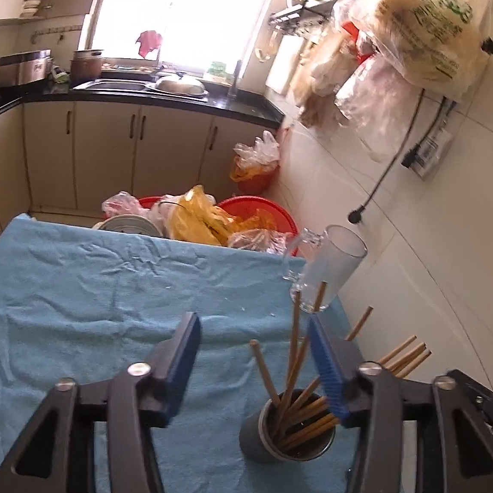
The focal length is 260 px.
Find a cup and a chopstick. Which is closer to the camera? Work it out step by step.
Cup: at (339, 251), depth ≈ 39.2 cm
Chopstick: at (268, 383), depth ≈ 19.3 cm
Depths: 19.3 < 39.2
Closer: chopstick
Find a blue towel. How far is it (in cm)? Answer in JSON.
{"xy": [58, 301], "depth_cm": 31.1}
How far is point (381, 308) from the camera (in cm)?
54.9
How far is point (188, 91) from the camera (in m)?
1.193
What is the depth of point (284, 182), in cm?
113.2
